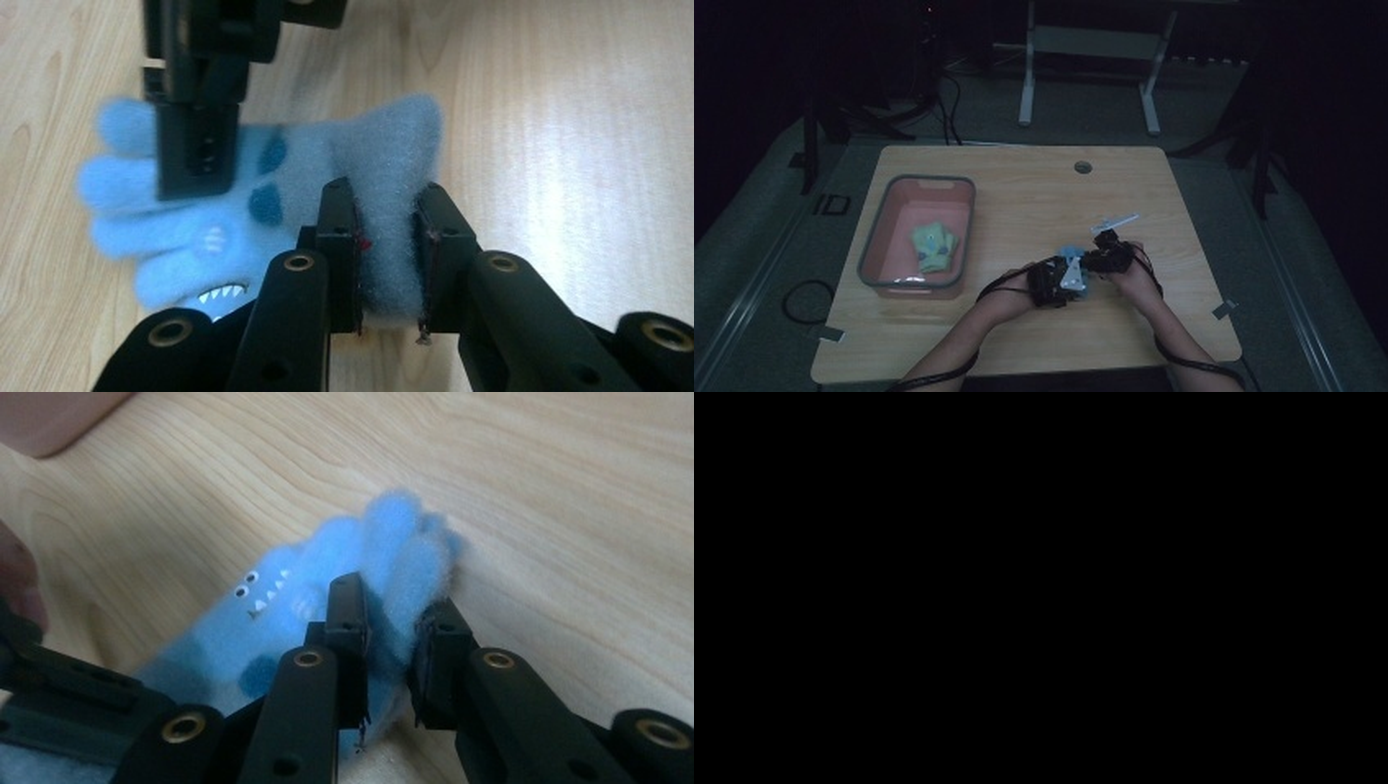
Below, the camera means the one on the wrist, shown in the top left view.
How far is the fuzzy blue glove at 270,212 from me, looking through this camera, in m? 0.106
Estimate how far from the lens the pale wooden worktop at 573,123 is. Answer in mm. 139
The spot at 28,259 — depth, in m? 0.168
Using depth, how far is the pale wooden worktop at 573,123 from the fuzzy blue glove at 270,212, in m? 0.122
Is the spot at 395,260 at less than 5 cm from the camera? Nope
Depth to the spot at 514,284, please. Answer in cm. 6.5
